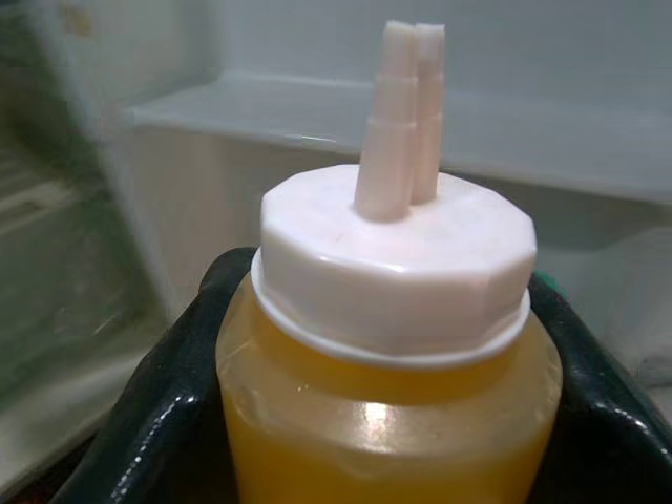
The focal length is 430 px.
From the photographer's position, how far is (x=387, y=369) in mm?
53

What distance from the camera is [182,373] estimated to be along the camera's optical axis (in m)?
0.056

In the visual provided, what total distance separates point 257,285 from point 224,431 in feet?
0.067

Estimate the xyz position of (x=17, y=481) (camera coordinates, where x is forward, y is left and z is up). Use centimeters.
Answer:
(44.9, 33.8, -24.8)

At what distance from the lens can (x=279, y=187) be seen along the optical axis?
65mm

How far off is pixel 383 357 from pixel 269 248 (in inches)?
0.80

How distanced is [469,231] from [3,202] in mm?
478

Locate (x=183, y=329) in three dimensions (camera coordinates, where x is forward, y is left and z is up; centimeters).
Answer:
(6.3, 2.3, -1.2)

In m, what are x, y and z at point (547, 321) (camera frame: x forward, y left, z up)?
(0.067, -0.033, -0.012)

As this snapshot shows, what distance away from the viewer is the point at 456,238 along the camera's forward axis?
0.056 m

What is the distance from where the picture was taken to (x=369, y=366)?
0.053m

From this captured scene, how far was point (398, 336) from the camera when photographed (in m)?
0.052

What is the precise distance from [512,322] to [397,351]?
17 millimetres

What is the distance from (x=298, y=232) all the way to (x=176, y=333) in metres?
0.025

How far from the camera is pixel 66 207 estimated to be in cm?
43.4

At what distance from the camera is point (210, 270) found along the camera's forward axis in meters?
0.077

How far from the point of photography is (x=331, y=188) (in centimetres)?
6.5
